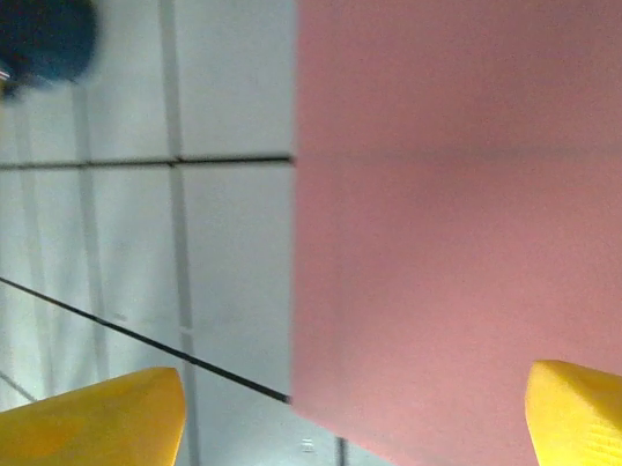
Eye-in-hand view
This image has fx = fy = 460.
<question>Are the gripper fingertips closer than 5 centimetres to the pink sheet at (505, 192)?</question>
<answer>No</answer>
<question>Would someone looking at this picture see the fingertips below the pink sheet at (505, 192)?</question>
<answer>Yes</answer>
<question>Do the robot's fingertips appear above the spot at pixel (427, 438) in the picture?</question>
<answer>Yes</answer>
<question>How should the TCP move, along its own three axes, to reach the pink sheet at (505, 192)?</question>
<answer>4.3 centimetres right, then 2.2 centimetres up, then 4.9 centimetres forward</answer>
